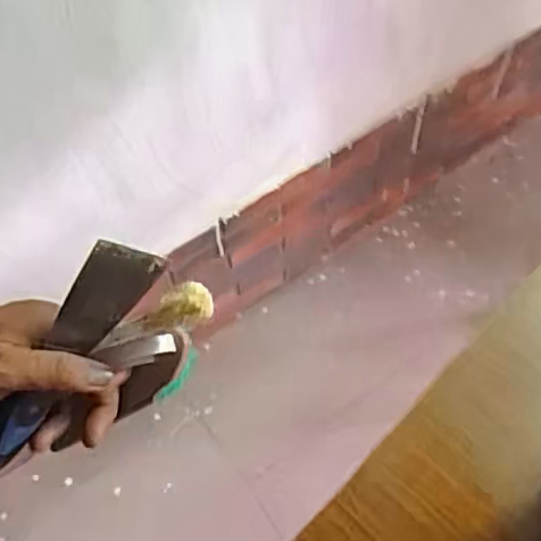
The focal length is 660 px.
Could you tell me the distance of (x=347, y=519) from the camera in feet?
1.956

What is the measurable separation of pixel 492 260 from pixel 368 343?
33.3 cm

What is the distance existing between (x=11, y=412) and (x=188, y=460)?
961 mm

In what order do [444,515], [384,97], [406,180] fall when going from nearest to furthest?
1. [444,515]
2. [384,97]
3. [406,180]

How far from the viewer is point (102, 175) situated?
2.713 feet

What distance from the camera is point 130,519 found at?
4.240 feet

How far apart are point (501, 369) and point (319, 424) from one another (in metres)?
0.756

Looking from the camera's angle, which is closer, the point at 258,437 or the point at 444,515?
the point at 444,515

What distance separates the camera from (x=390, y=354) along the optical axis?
4.580 ft

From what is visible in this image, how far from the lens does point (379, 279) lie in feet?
4.875

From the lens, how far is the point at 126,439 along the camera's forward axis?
134.1 cm

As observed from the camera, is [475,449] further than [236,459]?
No

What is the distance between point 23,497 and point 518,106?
54.77 inches

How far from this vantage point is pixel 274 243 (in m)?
1.309

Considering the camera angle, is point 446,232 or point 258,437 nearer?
point 258,437

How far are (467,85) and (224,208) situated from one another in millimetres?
616

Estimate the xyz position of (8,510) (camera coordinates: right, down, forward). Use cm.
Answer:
(-49.4, 45.4, 128.7)

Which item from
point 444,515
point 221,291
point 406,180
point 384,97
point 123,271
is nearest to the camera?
point 123,271

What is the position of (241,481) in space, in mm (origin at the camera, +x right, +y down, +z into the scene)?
(-56, 412, 1313)

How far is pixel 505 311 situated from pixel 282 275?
2.431ft

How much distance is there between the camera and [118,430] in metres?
1.339

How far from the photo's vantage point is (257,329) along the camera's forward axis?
57.20 inches

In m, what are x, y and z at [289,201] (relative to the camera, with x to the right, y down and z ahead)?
(0.035, -0.128, 1.226)
